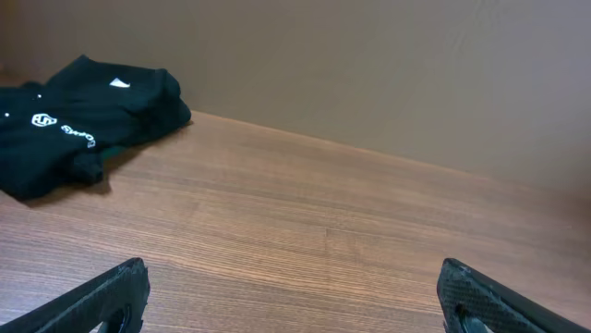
the cloth at (107, 106) depth along approach from the jaw tips = 34.6 cm
gripper lateral delta to the cloth at (107, 106) = left: 27.0 cm
